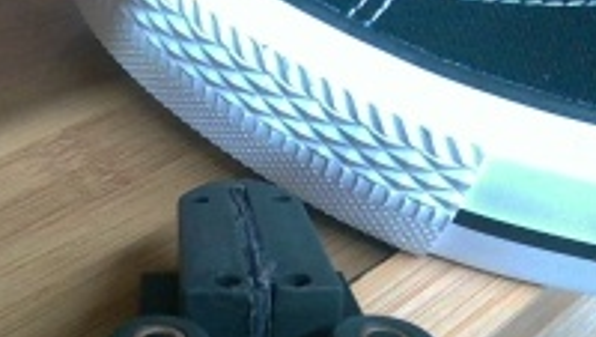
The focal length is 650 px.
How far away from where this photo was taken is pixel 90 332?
0.307ft

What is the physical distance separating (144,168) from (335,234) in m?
0.041

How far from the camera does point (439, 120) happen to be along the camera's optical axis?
126 mm

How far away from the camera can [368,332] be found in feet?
0.245

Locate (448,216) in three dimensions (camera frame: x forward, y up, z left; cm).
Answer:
(13.0, -0.9, -2.8)

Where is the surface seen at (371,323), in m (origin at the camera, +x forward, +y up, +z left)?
(0.077, -0.018, -0.008)

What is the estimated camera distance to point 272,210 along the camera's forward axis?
0.097m

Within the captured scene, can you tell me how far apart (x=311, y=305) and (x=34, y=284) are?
0.056 metres

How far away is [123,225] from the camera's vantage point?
4.66 inches

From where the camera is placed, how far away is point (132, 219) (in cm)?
11.9

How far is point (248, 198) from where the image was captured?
0.100m

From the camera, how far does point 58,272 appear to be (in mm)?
110

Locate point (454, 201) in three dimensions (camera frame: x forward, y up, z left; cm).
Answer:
(12.9, -0.6, -2.9)

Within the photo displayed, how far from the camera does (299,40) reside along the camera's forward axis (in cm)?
13.0
